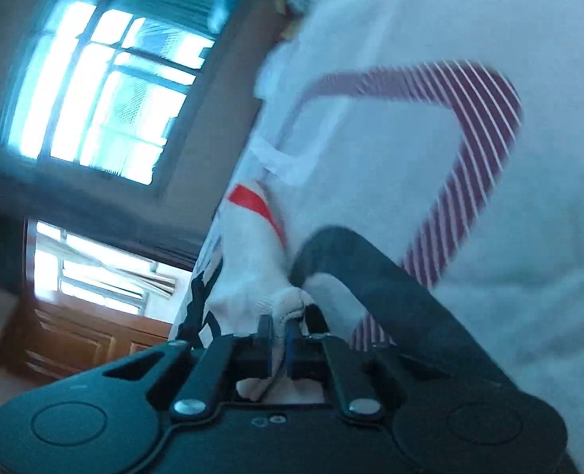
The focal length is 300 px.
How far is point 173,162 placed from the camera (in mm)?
1742

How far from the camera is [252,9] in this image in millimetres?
1480

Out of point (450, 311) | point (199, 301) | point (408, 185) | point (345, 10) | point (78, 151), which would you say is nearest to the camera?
point (450, 311)

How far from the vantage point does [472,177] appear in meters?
0.10

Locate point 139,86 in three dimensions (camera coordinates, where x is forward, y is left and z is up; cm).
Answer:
(157.7, 98.6, 101.1)

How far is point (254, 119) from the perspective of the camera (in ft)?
5.78

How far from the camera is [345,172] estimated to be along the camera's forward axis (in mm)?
173

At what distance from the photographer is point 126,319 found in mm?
2131

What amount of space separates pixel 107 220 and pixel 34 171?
2.226ft

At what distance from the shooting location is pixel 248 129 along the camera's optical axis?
1.77m

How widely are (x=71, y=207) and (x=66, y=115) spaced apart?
67.6cm

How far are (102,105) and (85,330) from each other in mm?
1654

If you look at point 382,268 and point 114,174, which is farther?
point 114,174

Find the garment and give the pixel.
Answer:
(255, 277)

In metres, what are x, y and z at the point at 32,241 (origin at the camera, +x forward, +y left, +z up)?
(1.617, 1.985, 0.000)

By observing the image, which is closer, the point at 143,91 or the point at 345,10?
the point at 345,10

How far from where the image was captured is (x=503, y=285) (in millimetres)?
75

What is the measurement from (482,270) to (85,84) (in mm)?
2236
